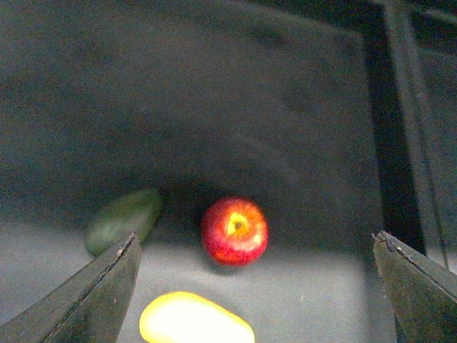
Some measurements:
(1) Going sideways, which direction moves the gripper away from the bright yellow mango: right or left?
Solution: right
(2) In this photo, which way must the red apple travel vertically to reach the bright yellow mango: up or down?
Solution: down
(3) Would going 0.05 m forward take the gripper's fingertips beyond the bright yellow mango? (yes/no)
Solution: no
